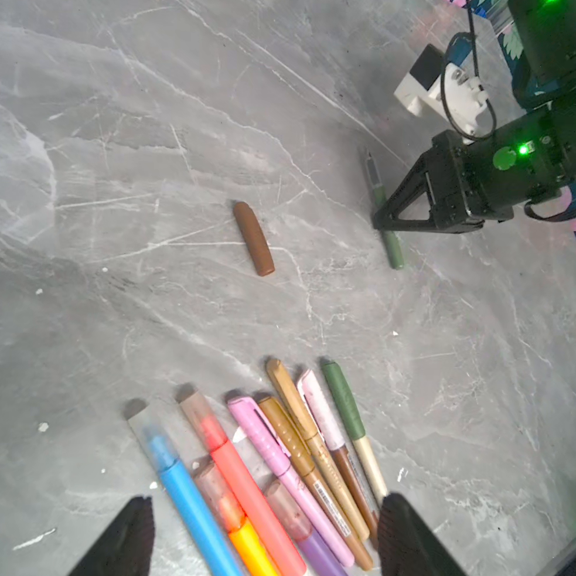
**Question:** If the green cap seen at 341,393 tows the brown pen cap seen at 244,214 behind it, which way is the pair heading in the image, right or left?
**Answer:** right

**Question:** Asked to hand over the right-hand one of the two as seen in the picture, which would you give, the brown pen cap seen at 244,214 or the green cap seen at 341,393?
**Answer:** the green cap

